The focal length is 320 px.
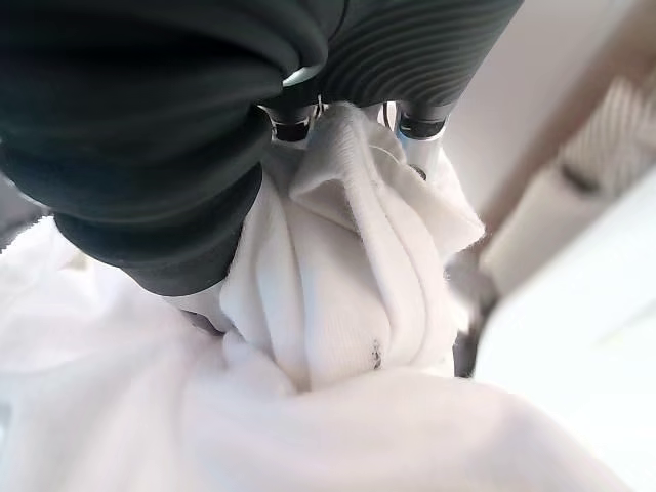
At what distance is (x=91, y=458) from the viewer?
99mm

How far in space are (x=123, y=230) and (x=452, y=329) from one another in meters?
0.10

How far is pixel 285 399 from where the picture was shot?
8.5 cm

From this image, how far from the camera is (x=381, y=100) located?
8.0 centimetres

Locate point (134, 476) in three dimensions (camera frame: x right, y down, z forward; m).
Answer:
(-0.050, 0.061, 0.091)

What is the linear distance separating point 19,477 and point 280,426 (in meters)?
0.09

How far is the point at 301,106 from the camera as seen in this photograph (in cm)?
10.3

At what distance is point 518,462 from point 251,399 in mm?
77

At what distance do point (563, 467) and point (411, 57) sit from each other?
0.11 metres

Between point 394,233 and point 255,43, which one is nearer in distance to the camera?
point 255,43

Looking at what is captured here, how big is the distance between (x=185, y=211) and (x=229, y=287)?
3.0cm

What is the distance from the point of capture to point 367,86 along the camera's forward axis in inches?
2.96

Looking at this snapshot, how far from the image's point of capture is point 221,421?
0.09 meters

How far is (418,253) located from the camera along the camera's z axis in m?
0.08

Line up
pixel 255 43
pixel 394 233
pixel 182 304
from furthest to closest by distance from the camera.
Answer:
pixel 182 304
pixel 394 233
pixel 255 43

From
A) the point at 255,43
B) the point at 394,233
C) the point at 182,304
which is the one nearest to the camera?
the point at 255,43

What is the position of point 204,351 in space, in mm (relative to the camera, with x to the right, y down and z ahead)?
(-35, 29, 105)

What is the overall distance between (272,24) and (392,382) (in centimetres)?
8.1

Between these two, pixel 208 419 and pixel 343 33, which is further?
pixel 208 419

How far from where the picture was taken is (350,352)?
83 millimetres

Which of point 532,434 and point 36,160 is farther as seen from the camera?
point 532,434

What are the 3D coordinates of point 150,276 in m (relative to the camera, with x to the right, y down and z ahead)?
(-0.042, 0.004, 0.085)

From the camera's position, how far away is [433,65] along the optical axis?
0.212ft
